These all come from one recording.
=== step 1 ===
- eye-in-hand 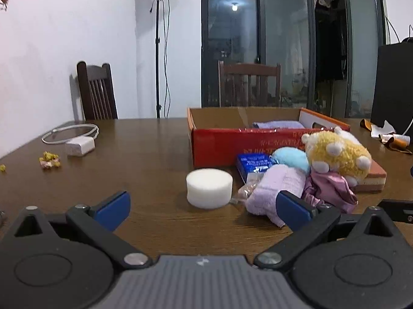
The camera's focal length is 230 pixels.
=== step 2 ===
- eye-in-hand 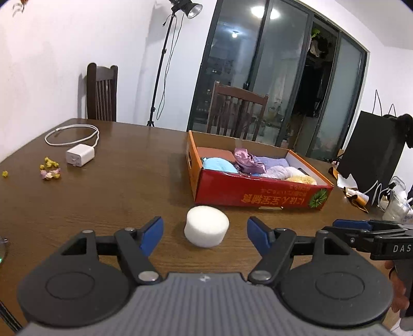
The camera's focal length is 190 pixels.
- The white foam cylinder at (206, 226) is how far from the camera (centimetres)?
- 24.9 centimetres
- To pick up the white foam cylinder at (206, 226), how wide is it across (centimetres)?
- 5.7 centimetres
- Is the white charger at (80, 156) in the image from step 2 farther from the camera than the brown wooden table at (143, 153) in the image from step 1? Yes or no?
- no
